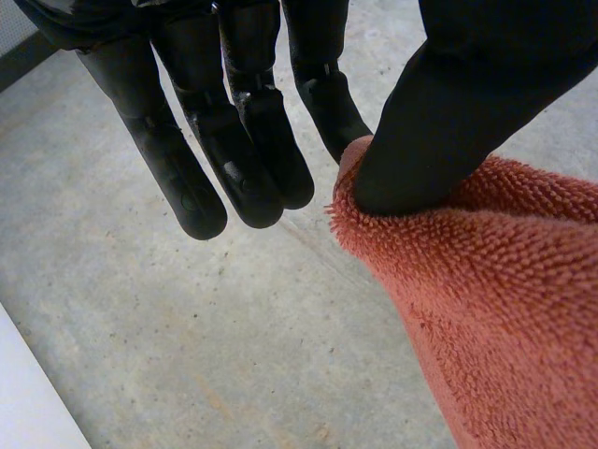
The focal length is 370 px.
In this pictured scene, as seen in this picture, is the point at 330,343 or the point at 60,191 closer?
the point at 330,343

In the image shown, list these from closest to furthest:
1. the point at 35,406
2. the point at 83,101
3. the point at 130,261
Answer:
1. the point at 35,406
2. the point at 130,261
3. the point at 83,101

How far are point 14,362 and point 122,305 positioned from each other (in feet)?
0.703

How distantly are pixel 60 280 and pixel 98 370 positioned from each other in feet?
0.800

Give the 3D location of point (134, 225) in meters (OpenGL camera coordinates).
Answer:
(-0.395, 0.004, -0.871)

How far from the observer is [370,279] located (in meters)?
0.732

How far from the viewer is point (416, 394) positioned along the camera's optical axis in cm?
63.6

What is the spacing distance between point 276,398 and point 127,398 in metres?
0.296

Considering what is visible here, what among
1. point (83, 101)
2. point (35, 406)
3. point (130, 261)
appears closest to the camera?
point (35, 406)

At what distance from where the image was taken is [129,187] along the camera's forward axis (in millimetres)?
920

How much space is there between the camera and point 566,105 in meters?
0.822

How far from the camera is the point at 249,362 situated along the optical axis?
27.67 inches

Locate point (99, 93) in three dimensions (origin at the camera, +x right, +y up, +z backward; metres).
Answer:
(-0.595, 0.399, -1.079)

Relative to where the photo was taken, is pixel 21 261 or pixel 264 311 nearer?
pixel 264 311

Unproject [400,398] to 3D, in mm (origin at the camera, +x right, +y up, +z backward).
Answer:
(175, -299, -637)

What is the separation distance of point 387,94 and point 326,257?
1.498ft

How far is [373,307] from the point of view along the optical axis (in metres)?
0.709

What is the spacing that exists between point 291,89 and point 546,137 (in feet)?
2.014

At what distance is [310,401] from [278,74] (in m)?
0.819

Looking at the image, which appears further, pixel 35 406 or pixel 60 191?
pixel 60 191

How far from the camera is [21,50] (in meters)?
1.123

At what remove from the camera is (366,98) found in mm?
922

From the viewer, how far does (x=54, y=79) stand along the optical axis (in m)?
1.138
